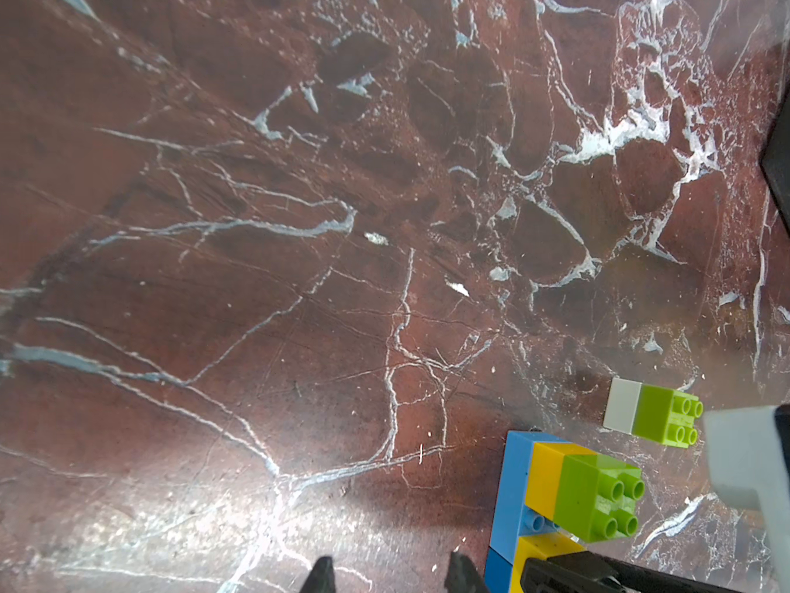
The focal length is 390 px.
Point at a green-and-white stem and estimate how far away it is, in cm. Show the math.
Pixel: (648, 410)
Edges: (648, 439), (659, 386)
Size in the image = √((659 - 648)² + (439 - 386)²) = 54 px
Real size ≈ 3.1 cm
Distance from the camera = focal length · real size / size in the image = 390 · 3.1 / 54 = 22.4 cm
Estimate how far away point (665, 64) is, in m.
0.255
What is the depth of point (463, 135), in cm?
18.7
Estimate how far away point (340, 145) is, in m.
0.159
